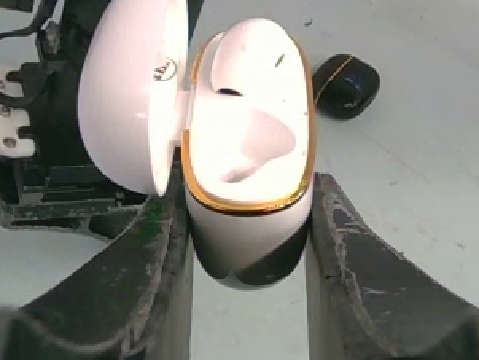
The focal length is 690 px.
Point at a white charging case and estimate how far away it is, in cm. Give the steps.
Location: (223, 107)
Endpoints: (102, 18), (309, 209)
Size in pixels = sqrt((309 - 102)^2 + (209 - 18)^2) = 282 px
Physical size: about 4.8 cm
Depth = focal length * physical size / size in pixels = 690 * 4.8 / 282 = 11.7 cm
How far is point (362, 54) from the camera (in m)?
0.539
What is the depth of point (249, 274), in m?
0.118
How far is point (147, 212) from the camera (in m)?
0.114
